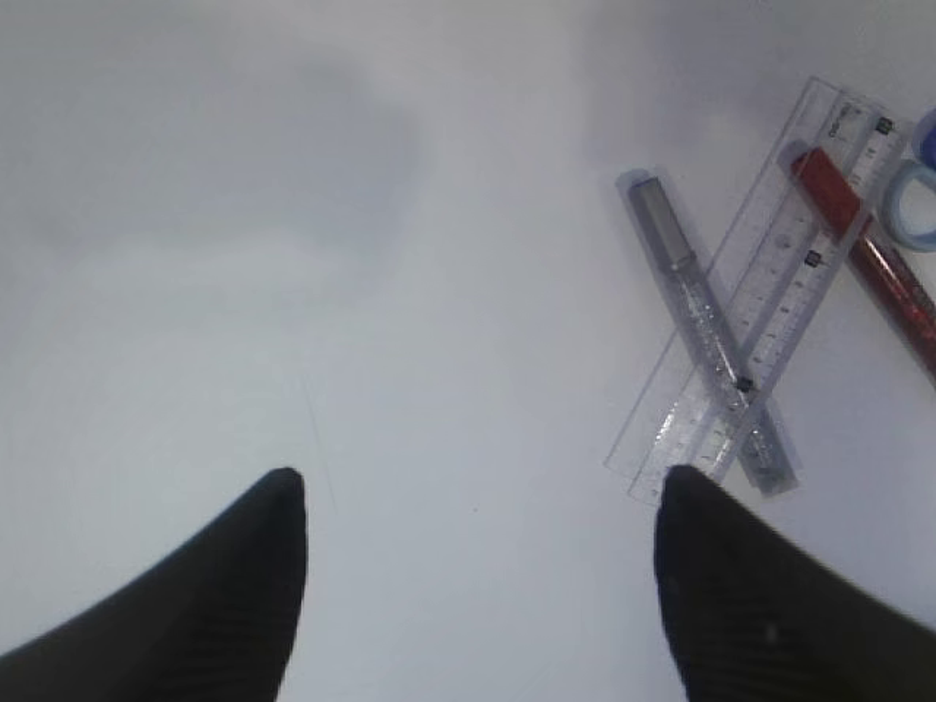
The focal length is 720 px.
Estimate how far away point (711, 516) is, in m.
0.10
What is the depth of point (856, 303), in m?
0.27
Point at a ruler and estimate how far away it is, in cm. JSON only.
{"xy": [778, 262], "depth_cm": 26.4}
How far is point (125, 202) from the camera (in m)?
0.25
